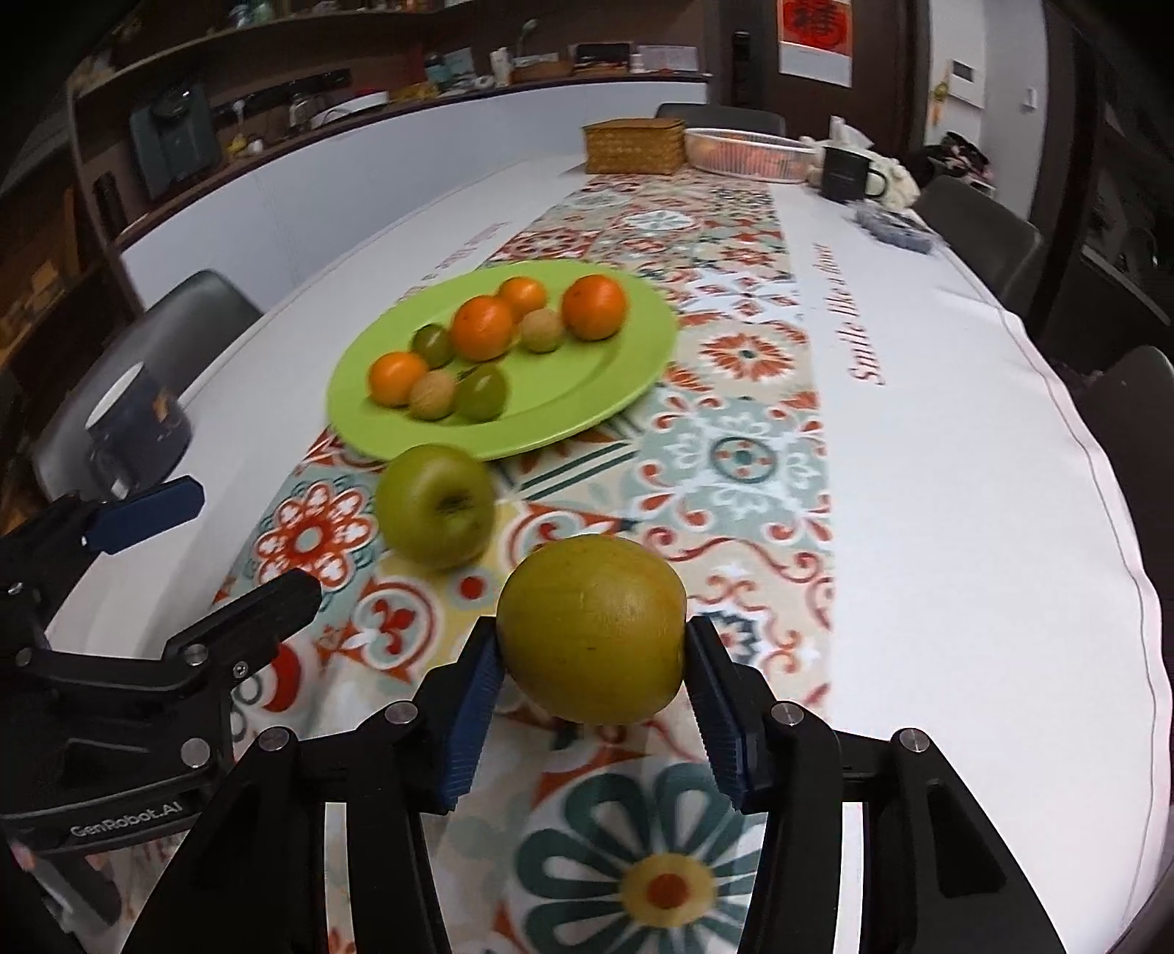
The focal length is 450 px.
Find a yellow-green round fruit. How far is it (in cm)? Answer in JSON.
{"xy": [595, 628], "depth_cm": 9.3}
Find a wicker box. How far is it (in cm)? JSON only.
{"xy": [635, 147], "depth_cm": 60.1}
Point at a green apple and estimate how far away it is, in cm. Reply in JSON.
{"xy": [437, 507], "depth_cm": 15.8}
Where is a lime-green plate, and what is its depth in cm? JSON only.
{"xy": [588, 390], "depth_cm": 22.9}
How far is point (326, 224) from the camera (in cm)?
90.3
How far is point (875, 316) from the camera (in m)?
0.30
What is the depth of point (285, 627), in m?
0.11
